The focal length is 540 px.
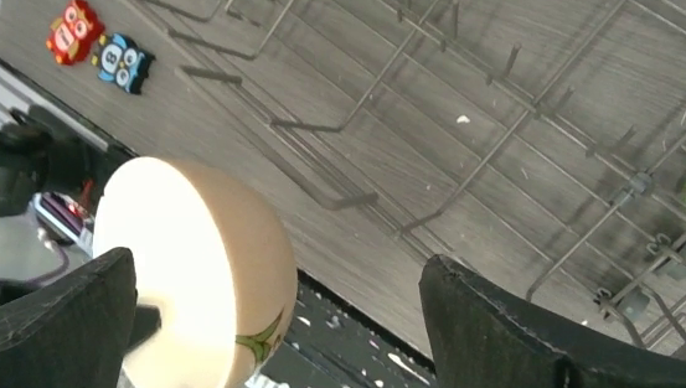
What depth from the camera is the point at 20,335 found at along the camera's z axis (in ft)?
0.258

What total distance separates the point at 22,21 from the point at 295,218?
44.7 cm

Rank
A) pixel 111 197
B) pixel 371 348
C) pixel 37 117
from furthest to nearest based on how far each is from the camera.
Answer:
1. pixel 37 117
2. pixel 371 348
3. pixel 111 197

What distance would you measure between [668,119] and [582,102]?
2.25 inches

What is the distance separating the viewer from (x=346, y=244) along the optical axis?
498 millimetres

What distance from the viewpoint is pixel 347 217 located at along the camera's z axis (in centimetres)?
49.7

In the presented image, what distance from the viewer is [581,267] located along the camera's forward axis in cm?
43.3

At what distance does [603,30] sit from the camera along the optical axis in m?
0.422

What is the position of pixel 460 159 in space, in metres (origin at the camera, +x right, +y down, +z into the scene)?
(0.097, -0.029, 0.461)

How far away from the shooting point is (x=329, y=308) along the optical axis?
0.506 metres

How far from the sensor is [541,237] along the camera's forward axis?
0.442m

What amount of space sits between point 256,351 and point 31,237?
0.561 meters

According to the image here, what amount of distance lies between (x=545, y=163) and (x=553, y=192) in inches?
0.95

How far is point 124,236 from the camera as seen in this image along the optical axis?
0.881 feet

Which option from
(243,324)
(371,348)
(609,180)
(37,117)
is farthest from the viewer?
(37,117)

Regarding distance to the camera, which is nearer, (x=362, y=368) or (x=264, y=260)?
(x=264, y=260)

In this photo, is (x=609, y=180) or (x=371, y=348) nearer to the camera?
(x=609, y=180)

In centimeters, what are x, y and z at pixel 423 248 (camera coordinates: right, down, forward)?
(6.8, 4.7, 47.3)

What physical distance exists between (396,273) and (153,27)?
14.06 inches

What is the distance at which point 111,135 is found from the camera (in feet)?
1.949

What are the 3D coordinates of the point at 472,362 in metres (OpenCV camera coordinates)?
(0.025, 0.034, 0.110)

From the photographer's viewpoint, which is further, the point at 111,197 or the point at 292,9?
the point at 292,9

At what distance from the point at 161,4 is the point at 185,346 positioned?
0.408 meters
